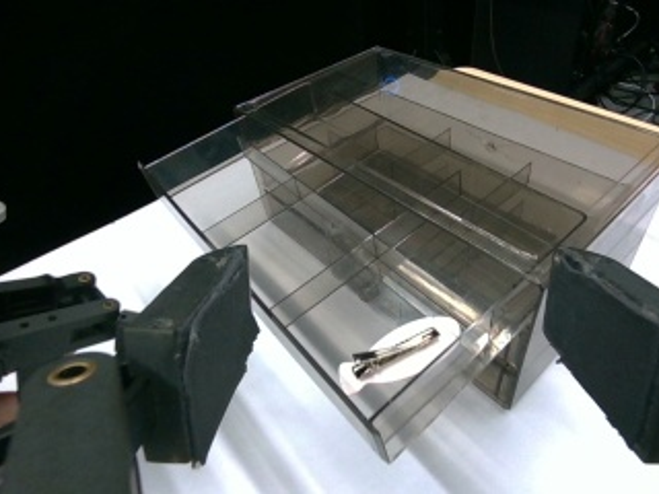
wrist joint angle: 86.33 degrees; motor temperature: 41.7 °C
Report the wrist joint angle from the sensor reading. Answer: The wrist joint angle is 86.33 degrees.
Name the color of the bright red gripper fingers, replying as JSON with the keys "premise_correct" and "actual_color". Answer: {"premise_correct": false, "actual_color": "black"}
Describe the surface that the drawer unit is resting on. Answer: It rests on a flat white surface.
So how far away from us is the hair clip seen at (396, 353) in this picture? Round it. Answer: About 18 cm.
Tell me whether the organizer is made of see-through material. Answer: Yes, it is see-through.
